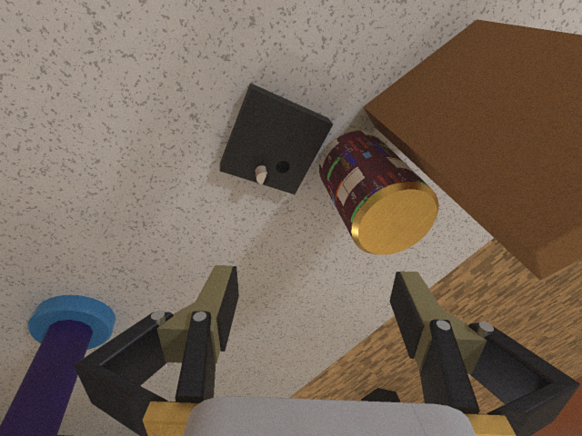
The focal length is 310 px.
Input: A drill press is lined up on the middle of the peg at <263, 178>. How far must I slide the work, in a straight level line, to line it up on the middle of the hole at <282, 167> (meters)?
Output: 0.021 m.
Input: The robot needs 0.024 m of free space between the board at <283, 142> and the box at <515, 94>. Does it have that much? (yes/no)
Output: Yes.
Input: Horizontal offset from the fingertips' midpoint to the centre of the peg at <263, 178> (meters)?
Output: 0.035 m.
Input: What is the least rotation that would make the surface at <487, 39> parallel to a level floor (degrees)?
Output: 90 deg.
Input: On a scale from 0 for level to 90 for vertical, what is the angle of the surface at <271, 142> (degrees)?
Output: 0 deg.
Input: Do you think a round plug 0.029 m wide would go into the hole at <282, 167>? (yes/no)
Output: No.
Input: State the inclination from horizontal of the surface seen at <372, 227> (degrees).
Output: 0 deg.
